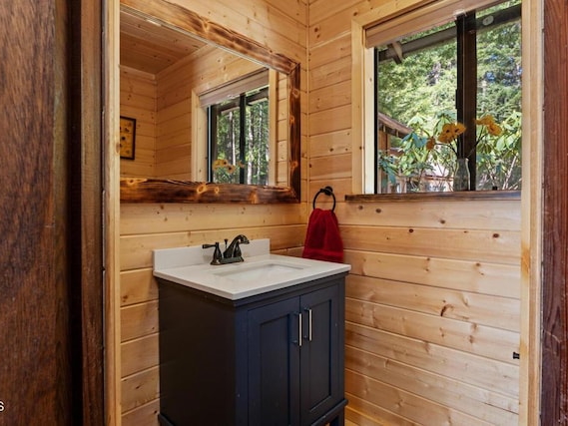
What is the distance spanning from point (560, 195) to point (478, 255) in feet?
3.92

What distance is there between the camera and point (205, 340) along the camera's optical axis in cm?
121

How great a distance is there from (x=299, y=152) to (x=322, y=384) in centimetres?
127

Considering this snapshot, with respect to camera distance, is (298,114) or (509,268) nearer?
(509,268)

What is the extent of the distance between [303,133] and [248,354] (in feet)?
4.51

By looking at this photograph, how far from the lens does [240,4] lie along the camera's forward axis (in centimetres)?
173

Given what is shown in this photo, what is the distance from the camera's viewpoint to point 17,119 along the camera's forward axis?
378 mm

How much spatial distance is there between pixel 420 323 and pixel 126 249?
4.59ft

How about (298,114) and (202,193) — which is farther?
(298,114)

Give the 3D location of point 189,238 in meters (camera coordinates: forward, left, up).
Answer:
(1.54, 0.45, -0.12)

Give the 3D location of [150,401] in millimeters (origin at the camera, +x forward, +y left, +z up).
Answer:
(1408, 575, -810)

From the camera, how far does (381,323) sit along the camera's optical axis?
5.76 ft

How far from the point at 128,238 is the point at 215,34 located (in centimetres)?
106

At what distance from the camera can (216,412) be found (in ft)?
3.85

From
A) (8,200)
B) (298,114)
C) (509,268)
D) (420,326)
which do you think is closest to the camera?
(8,200)

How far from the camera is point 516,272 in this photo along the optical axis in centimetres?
135

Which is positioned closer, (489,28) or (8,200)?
(8,200)

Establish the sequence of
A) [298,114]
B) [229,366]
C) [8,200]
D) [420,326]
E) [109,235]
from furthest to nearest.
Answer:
[298,114]
[420,326]
[229,366]
[109,235]
[8,200]

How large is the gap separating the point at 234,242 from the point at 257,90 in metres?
0.86

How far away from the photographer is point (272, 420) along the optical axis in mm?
1232

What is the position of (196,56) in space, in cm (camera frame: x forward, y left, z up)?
(155, 42, 74)

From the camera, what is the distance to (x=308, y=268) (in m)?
1.49

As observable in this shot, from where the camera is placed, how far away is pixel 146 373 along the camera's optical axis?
1.40 meters
